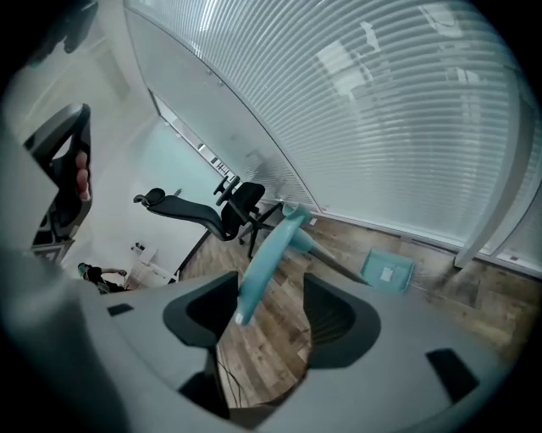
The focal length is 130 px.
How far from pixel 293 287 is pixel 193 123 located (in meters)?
1.723

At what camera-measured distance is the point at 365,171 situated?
1.492 feet

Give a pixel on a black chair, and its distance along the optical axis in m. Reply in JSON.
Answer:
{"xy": [200, 211], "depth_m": 0.991}

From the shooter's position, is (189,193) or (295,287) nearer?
(295,287)

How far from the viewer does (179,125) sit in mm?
1796

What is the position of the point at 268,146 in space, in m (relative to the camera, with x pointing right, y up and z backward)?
(-0.010, 0.389, -0.716)

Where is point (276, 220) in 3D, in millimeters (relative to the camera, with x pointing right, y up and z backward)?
(61, -90, -1307)

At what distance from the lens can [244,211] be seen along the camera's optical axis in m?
0.896

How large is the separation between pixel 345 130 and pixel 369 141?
97 millimetres

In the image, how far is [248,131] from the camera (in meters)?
0.704

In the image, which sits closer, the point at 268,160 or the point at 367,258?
the point at 367,258

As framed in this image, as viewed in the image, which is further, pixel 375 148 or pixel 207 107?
pixel 207 107

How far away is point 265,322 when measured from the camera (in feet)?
2.145

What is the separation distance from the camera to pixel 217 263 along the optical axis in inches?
59.38

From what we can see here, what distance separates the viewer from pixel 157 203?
2.546 ft

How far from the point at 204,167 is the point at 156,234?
61.22 inches

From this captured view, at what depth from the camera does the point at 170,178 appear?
74.39 inches

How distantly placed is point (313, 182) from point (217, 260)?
1505 mm
